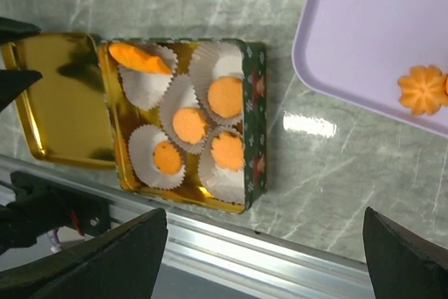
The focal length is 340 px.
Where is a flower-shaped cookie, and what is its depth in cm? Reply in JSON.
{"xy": [423, 93], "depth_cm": 28.9}
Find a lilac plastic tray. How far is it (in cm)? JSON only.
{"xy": [374, 23], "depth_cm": 29.7}
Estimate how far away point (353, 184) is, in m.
0.354
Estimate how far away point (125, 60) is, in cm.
36.4
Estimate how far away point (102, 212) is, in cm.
50.2
